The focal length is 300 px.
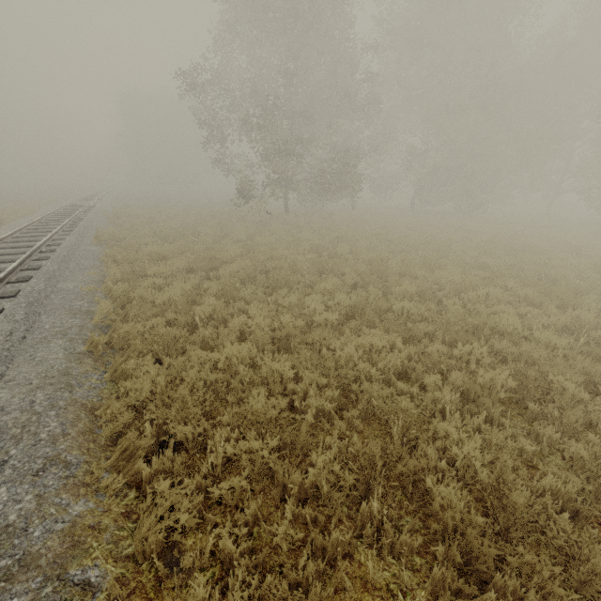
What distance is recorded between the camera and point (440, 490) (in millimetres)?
2912

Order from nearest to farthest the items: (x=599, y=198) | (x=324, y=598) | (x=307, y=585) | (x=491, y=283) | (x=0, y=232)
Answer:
1. (x=324, y=598)
2. (x=307, y=585)
3. (x=491, y=283)
4. (x=0, y=232)
5. (x=599, y=198)

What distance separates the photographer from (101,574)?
2.48 m

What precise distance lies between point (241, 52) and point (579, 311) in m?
28.0

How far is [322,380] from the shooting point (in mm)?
4660

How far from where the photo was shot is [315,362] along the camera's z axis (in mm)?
5184

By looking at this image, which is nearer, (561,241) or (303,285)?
(303,285)

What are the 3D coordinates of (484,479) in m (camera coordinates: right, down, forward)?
(2.00, 1.95, 3.28)

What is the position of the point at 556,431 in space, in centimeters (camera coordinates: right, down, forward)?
(363, 186, 427)

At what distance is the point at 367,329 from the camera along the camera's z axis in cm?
641

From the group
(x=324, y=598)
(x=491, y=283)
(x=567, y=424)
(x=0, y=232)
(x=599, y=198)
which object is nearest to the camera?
(x=324, y=598)

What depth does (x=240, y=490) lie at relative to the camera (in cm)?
315

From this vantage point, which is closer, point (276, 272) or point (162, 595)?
point (162, 595)

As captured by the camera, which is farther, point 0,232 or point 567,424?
point 0,232

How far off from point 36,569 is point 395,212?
3107cm

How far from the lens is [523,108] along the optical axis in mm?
24484

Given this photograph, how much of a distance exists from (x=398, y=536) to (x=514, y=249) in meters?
15.3

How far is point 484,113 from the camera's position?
23.7 m

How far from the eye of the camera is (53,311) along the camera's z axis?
6516mm

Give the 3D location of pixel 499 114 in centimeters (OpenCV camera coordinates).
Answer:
(1546, -1451, 2339)

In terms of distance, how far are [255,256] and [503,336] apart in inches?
326

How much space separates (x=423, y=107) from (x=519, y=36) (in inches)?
347

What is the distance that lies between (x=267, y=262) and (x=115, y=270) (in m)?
4.88
